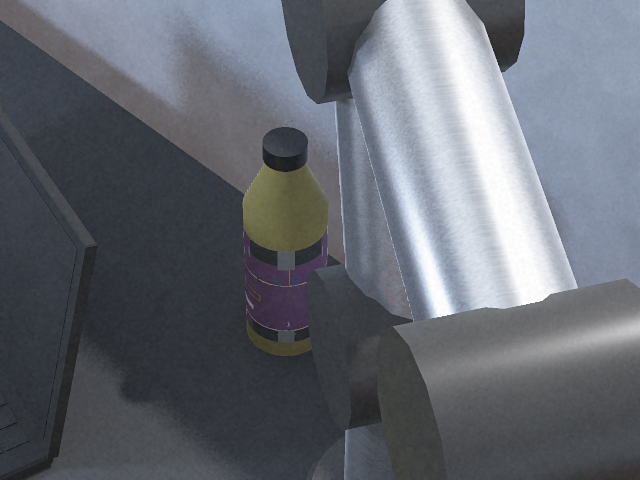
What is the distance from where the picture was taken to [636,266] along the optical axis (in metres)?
1.03

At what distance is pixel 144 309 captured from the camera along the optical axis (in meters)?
1.12

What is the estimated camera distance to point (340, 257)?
1307 millimetres

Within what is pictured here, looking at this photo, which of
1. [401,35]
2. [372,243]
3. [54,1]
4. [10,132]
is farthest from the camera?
[54,1]

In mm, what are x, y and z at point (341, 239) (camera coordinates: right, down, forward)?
(18, 0, 1291)

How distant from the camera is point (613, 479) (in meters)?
0.58

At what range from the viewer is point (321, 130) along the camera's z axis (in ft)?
4.03

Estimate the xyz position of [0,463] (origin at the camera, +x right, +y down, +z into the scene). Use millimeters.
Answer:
(-214, 150, 1008)

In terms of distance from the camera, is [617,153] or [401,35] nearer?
[401,35]

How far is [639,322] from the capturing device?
0.59 metres

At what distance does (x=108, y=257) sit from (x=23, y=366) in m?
0.16

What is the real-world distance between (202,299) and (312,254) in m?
0.14

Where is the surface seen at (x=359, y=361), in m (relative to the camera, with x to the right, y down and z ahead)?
(0.021, 0.065, 0.806)

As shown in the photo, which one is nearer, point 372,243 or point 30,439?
point 372,243

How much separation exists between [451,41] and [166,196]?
1.819ft

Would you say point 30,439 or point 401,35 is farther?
point 30,439

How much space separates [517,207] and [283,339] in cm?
46.7

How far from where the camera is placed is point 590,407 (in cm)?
56.8

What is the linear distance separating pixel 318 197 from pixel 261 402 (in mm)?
157

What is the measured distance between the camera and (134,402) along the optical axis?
3.485ft

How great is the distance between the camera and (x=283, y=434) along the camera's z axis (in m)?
1.04

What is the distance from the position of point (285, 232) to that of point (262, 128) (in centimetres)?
30.2

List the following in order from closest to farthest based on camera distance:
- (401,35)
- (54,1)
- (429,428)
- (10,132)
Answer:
(429,428)
(401,35)
(10,132)
(54,1)
